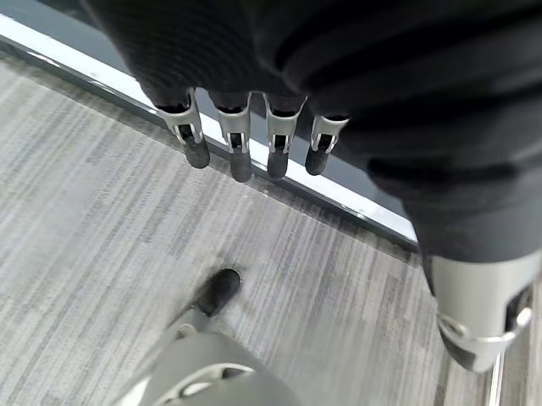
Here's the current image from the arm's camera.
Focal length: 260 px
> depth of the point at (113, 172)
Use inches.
approximately 21.5 in
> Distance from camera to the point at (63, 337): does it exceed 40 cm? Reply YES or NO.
YES
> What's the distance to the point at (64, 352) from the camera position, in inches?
approximately 18.7 in
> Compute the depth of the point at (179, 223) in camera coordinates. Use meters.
approximately 0.559 m
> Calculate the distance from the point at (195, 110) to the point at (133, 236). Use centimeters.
approximately 48.8 cm
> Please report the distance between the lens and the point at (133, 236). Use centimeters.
approximately 53.4 cm
